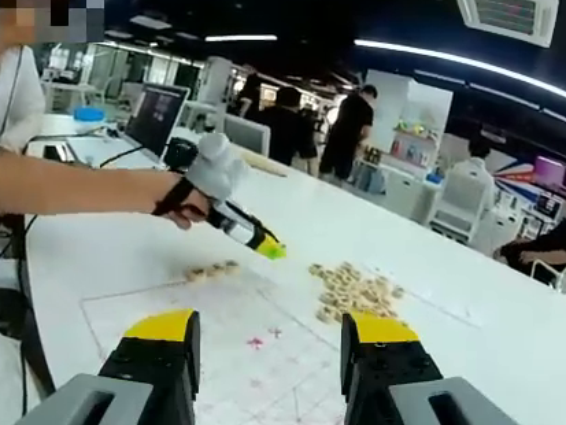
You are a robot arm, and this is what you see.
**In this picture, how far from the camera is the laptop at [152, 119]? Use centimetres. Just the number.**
86.0

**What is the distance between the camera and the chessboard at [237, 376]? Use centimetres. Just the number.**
27.0

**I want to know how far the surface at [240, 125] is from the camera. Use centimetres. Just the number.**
179.5

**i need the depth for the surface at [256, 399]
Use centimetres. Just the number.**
24.8

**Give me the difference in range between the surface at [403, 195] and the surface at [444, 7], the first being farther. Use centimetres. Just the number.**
111.5

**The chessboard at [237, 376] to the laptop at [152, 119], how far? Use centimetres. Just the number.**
85.2

